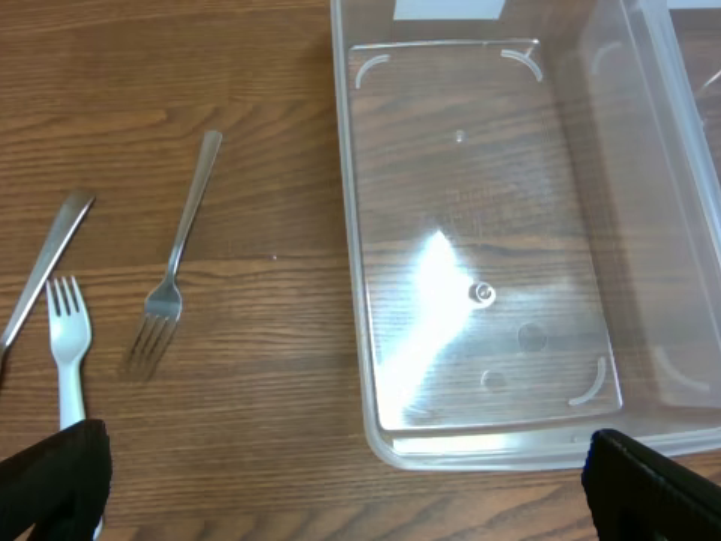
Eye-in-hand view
Question: If this photo were printed on thin paper, held up to a light and viewed from the back, on which side would the silver handle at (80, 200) be: left or right?
Answer: right

Question: If the gripper is at the image centre, which way, right or left, must it move in the image to reach the silver handle?
Answer: left

